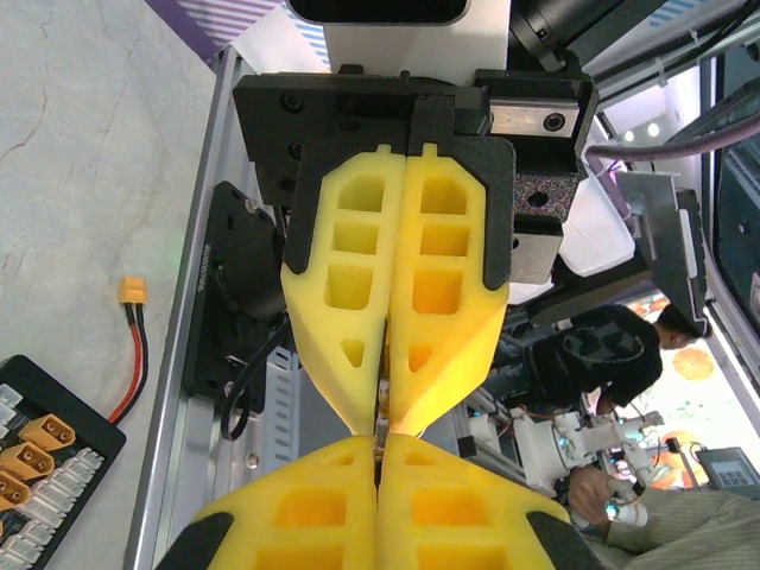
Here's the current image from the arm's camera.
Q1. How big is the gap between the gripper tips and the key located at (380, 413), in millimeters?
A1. About 10 millimetres.

